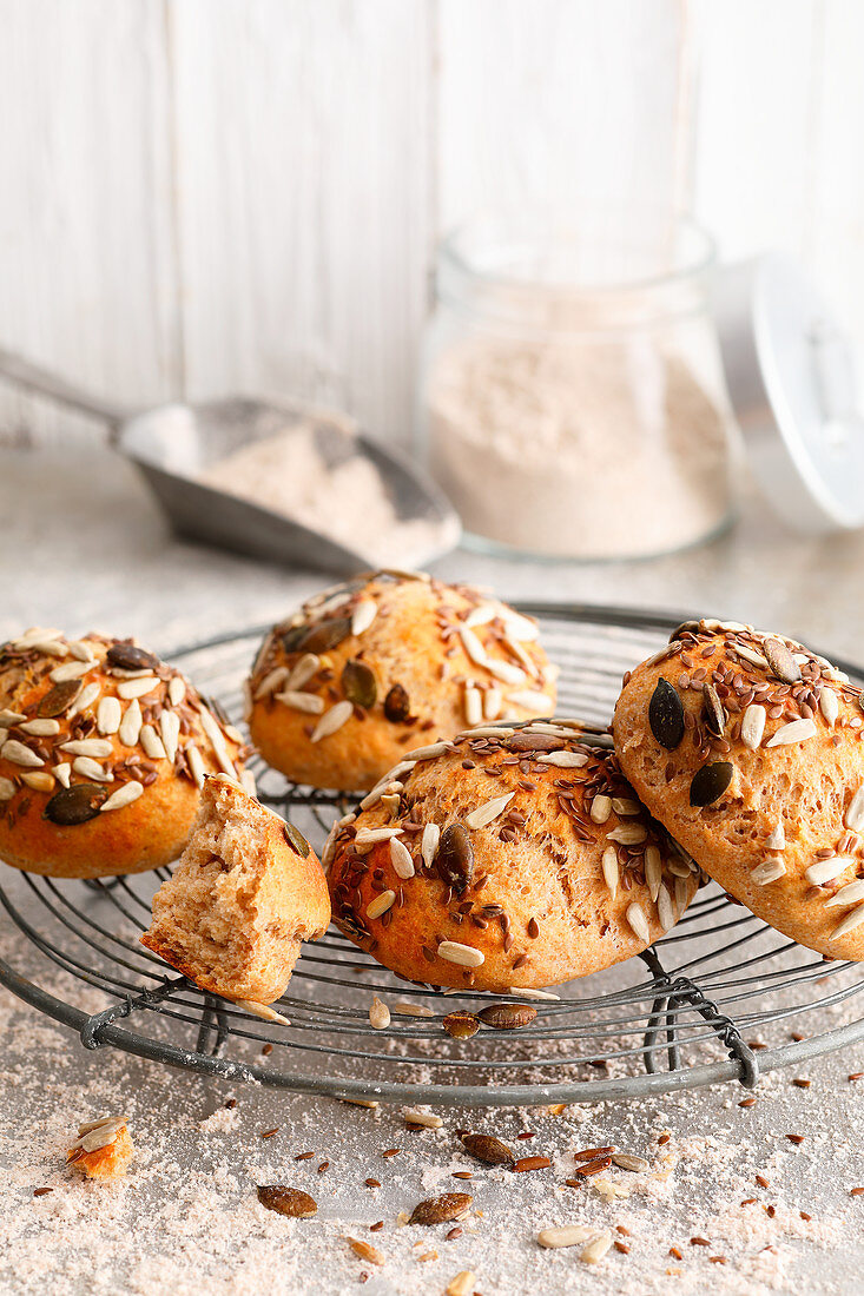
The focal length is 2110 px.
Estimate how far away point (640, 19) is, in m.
0.823
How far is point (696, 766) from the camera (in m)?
0.521
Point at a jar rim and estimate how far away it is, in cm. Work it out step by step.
Pixel: (555, 237)
Opposite edges: (439, 250), (713, 260)
Size in the image = √((713 − 439)² + (260 − 250)²) = 274 px
Physical size ≈ 10.6 cm
Distance = focal length × physical size ÷ size in the image = 2110 × 10.6 ÷ 274 = 81.6 cm
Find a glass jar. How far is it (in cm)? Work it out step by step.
Pixel: (578, 389)
Opposite edges: (523, 220), (624, 557)
Size in the image = √((624 − 523)² + (557 − 220)²) = 352 px
Physical size ≈ 13.2 cm
Distance = focal length × physical size ÷ size in the image = 2110 × 13.2 ÷ 352 = 79.1 cm
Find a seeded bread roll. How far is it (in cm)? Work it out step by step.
Pixel: (506, 860)
Opposite edges: (330, 871), (693, 866)
Size in the image = √((693 − 330)² + (871 − 866)²) = 363 px
Physical size ≈ 9.1 cm
Distance = focal length × physical size ÷ size in the image = 2110 × 9.1 ÷ 363 = 52.9 cm
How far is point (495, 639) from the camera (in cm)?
60.0
